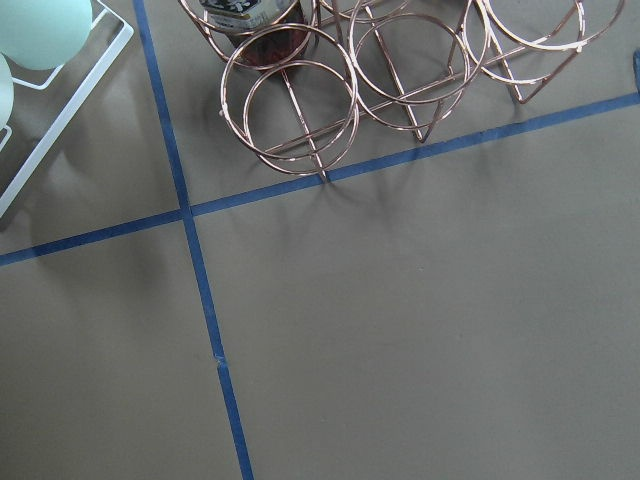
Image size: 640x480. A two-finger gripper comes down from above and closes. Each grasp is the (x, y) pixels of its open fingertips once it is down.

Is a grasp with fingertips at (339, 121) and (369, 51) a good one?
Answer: Yes

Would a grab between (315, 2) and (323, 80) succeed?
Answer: No

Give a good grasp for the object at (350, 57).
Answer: [[333, 90], [376, 80]]

